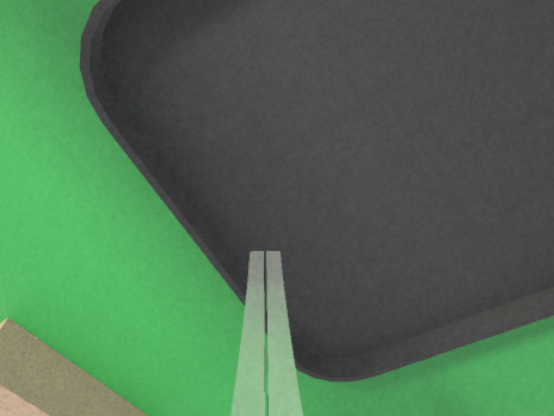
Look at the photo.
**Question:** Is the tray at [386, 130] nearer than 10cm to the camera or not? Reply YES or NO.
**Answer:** NO

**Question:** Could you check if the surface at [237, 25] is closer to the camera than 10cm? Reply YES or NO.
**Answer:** NO

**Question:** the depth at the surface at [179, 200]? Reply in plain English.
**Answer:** Relative to the camera, the surface at [179, 200] sits at a depth of 22.4cm.

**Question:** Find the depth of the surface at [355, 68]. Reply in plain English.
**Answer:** The surface at [355, 68] has a depth from the camera of 20.3cm.

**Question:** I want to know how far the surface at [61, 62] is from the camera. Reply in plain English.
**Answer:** Seen from the camera, the surface at [61, 62] lies at a depth of 20.2cm.

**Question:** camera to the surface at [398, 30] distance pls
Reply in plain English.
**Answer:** The scene depth at the surface at [398, 30] is 19.6cm.

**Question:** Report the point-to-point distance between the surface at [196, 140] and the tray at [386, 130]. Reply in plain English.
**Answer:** A straight line from the surface at [196, 140] to the tray at [386, 130] would be 8.7cm long.

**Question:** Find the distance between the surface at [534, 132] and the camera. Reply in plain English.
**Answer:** Along the camera's viewing axis, the surface at [534, 132] is 21.9cm out.

